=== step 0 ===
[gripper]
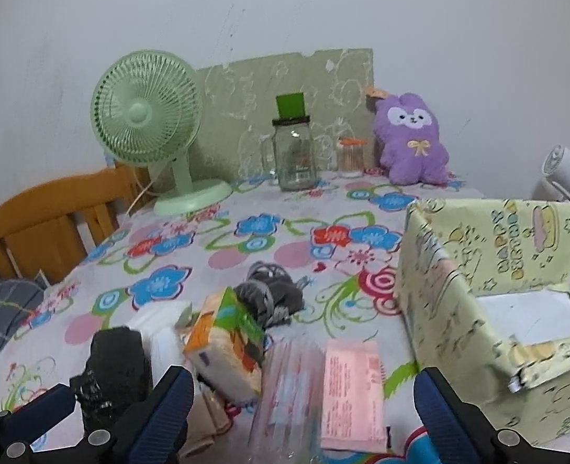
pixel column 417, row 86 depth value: 25.2 inches.
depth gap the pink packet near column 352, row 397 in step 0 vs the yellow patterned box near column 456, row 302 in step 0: 2.1 inches.
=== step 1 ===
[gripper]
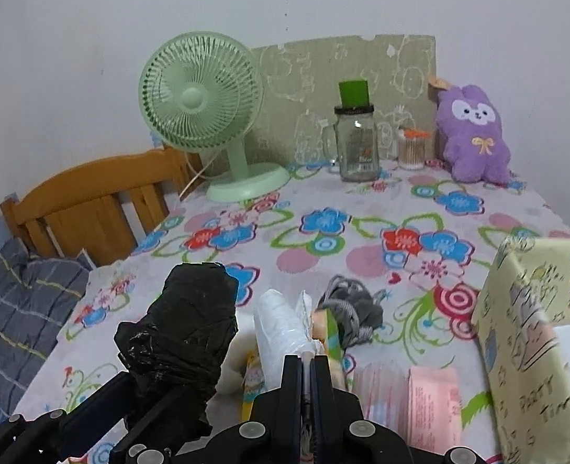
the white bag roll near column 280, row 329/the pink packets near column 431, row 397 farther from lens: The pink packets.
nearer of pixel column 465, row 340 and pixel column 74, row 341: Pixel column 465, row 340.
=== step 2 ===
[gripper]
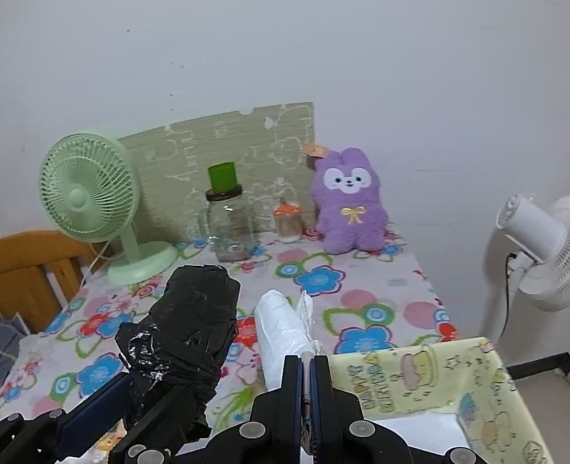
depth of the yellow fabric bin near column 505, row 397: 6.8 inches.
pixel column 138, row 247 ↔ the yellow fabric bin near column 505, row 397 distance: 30.1 inches.
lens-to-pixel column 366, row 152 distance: 26.9 inches.
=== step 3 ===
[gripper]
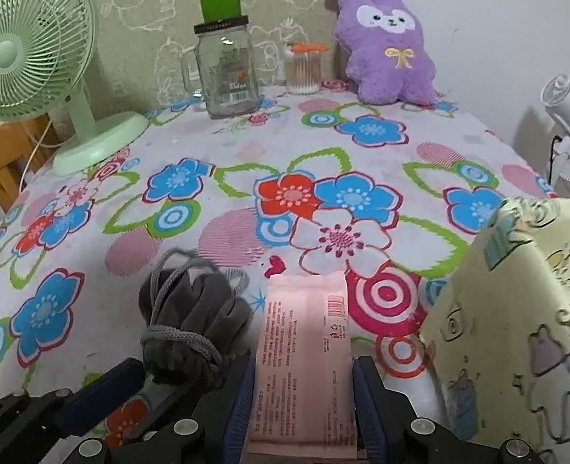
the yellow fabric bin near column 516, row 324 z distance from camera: 2.7 inches.
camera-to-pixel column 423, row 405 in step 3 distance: 5.1 inches.
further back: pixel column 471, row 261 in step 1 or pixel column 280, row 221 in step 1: Pixel column 280, row 221 in step 1.
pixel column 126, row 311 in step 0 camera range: 12.8 inches.
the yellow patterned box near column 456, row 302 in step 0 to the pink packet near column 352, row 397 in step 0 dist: 3.8 inches.
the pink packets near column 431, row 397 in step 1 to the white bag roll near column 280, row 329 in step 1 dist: 5.3 inches.
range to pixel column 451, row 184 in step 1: 20.8 inches.
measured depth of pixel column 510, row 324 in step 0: 8.2 inches.
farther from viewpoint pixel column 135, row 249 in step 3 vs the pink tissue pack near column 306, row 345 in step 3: Pixel column 135, row 249 in step 3.
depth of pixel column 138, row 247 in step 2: 28.7 inches.
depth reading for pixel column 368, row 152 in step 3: 12.4 inches.
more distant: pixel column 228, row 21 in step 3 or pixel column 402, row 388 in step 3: Pixel column 228, row 21 in step 3.
